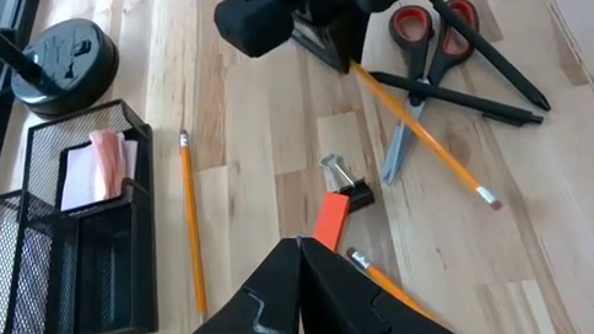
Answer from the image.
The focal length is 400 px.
**how far away is the surface at (381, 190) from the surface at (260, 291)
1) 2.2 inches 2) 10.7 inches 3) 4.9 inches**
2) 10.7 inches

**is the surface at (23, 41) closer than 32 inches to the camera
1) Yes 2) No**
1) Yes

**Estimate, in the real 3D scene, the distance from the surface at (84, 214) to the surface at (23, 41).
1) 6.7 inches 2) 12.9 inches**
2) 12.9 inches

**Which has the lower depth value, the surface at (260, 291) or the surface at (295, 82)?
1) the surface at (260, 291) 2) the surface at (295, 82)**
1) the surface at (260, 291)

**Quick one: how much further out is the surface at (122, 143) than the surface at (84, 214)?
1) 2.1 inches 2) 3.5 inches**
1) 2.1 inches

**distance camera the surface at (104, 225)
1) 13.2 inches 2) 29.5 inches 3) 19.8 inches 4) 43.9 inches**
1) 13.2 inches

